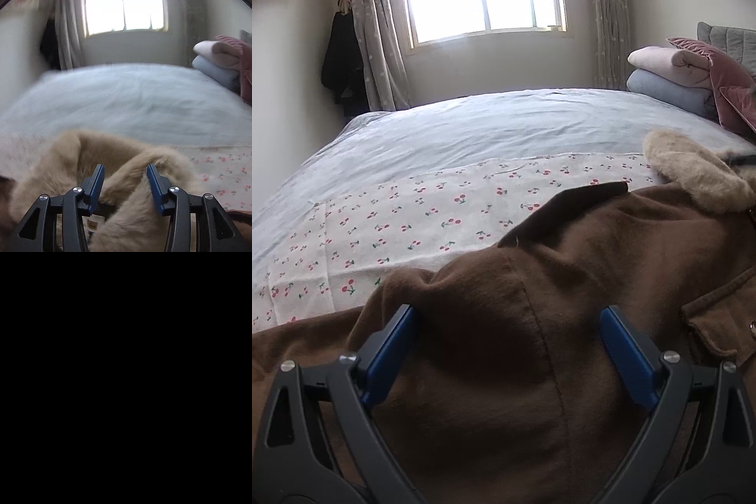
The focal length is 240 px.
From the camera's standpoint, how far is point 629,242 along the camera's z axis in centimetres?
14.5

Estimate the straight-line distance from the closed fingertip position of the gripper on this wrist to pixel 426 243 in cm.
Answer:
9.2

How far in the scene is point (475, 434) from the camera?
81mm

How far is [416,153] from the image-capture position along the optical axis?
360mm

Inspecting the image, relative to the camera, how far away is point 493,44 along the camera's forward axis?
55.24 inches

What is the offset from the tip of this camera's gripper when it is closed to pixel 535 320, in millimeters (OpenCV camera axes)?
(11, 0, -27)

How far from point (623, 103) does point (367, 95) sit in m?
1.696

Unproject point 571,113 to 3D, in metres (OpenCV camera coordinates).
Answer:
(0.161, -0.336, 0.493)

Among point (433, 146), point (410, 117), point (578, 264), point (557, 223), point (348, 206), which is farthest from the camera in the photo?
point (410, 117)

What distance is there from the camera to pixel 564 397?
9.0cm

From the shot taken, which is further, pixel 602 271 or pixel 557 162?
pixel 557 162

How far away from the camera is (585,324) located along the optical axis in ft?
0.355

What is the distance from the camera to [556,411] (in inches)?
3.38

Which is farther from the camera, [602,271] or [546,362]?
[602,271]

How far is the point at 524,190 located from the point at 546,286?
13.4 cm

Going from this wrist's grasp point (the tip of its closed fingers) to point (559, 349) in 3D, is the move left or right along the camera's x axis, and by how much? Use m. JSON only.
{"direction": "right", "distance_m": 0.022}

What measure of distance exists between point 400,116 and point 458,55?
126.4cm

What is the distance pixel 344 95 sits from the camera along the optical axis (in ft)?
3.967

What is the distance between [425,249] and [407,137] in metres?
0.409

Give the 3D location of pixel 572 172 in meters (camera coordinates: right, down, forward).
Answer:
(0.076, -0.089, 0.249)

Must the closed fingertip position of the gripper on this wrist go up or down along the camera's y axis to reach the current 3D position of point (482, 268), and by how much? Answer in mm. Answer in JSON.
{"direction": "up", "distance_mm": 23}

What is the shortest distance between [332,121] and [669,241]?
204.9cm

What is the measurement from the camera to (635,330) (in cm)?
8.4

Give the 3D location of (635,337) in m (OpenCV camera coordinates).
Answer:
(0.051, 0.034, 0.079)

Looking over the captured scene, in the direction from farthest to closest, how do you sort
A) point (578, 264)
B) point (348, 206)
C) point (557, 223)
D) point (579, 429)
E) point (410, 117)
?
point (410, 117) → point (348, 206) → point (557, 223) → point (578, 264) → point (579, 429)

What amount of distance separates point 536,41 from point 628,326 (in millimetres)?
2241
